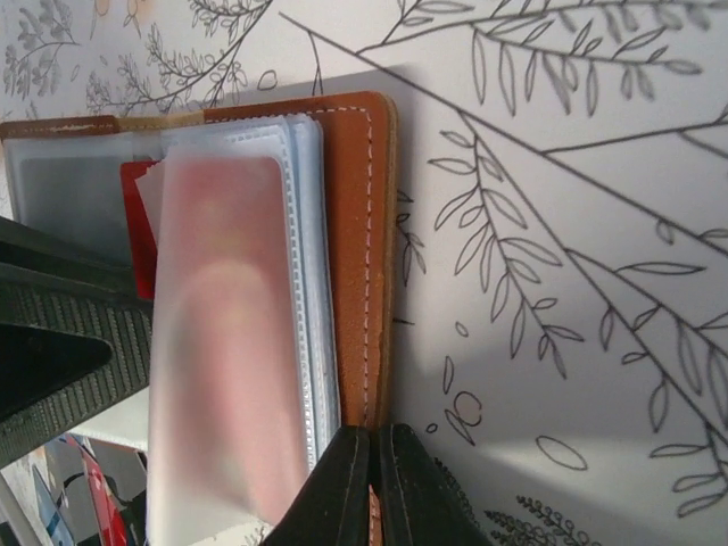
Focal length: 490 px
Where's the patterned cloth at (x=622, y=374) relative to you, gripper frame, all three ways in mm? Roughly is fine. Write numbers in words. right thirty-two millimetres, then up thirty-one millimetres, then back seventeen millimetres
